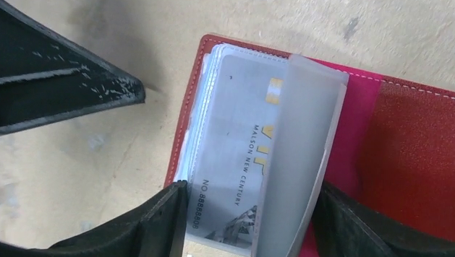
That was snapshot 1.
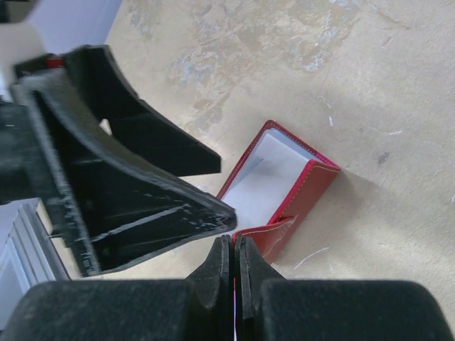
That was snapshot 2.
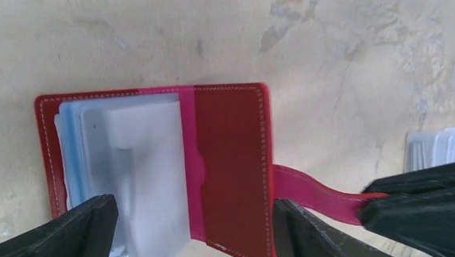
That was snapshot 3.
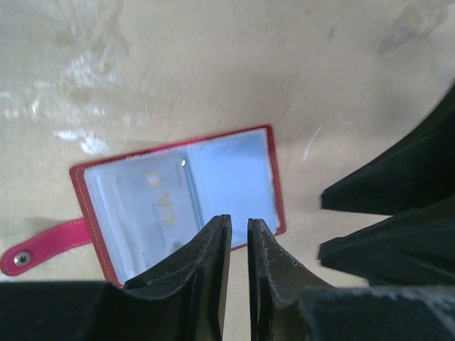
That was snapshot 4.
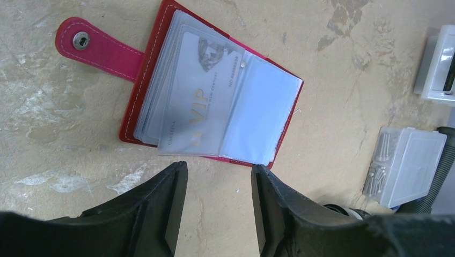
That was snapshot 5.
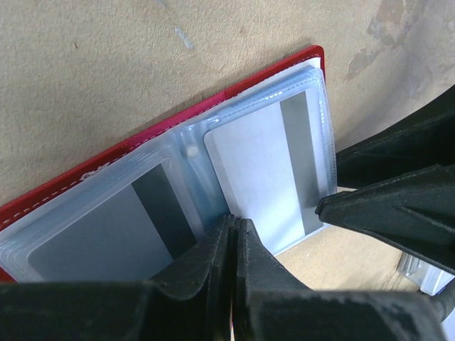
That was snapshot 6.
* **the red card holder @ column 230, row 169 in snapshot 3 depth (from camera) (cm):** 18.4
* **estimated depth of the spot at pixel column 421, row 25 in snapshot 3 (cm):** 38.5
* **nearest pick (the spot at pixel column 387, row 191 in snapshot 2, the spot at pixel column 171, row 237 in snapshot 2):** spot at pixel column 171, row 237 in snapshot 2
